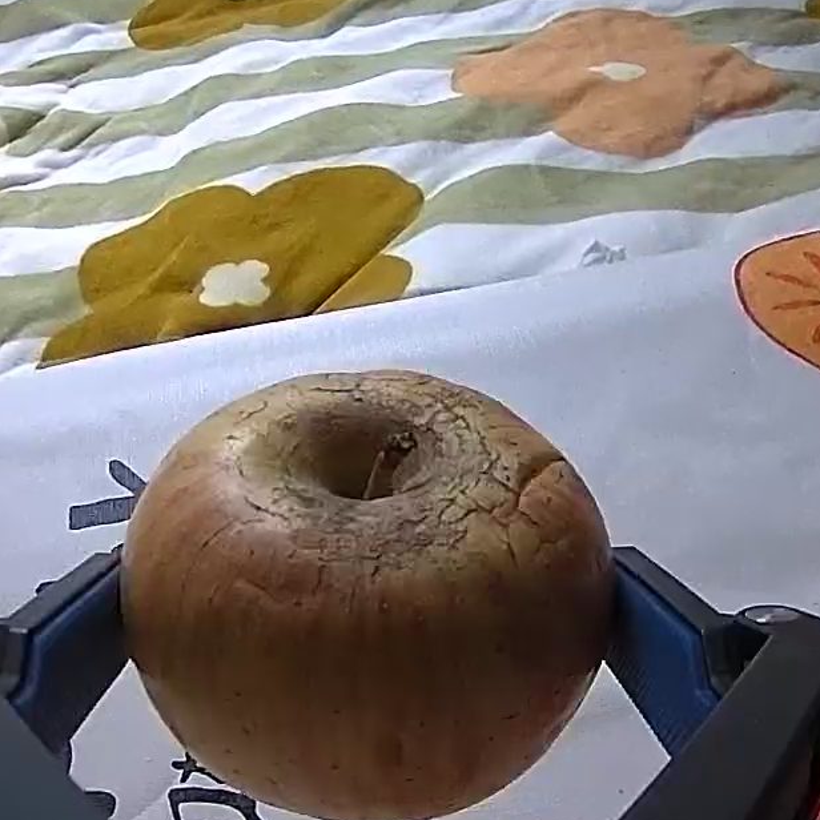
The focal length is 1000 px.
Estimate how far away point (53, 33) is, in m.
1.083
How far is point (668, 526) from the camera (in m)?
0.257
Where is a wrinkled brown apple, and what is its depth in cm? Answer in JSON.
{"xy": [364, 571], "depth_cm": 11.6}
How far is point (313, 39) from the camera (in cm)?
98.3
